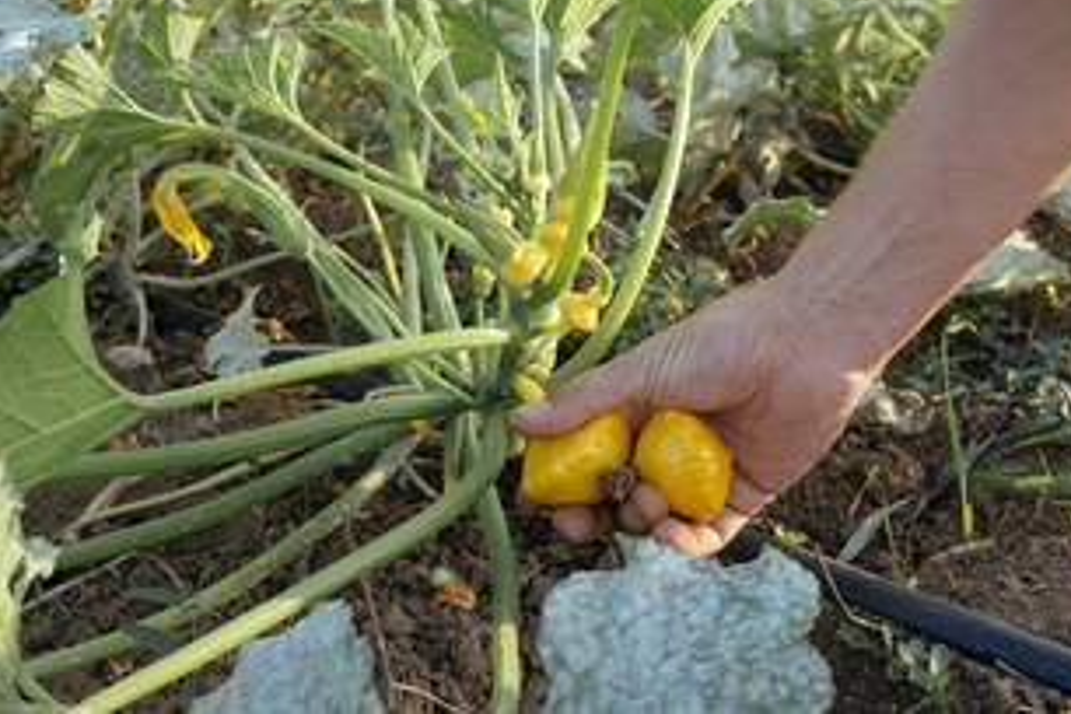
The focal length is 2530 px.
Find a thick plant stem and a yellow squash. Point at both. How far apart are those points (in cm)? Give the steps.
Thick plant stem: at (614, 78), depth ≈ 109.8 cm
Yellow squash: at (575, 463), depth ≈ 114.7 cm
Difference across the image ≈ 17.3 cm
Depth difference = 114.7 − 109.8 = 4.9 cm
Total distance = √(difference across the image² + depth difference²) = √(17.3² + 4.9²) = 18.0 cm
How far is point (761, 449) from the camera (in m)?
1.187
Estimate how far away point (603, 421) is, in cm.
115.8
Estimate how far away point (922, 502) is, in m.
1.261
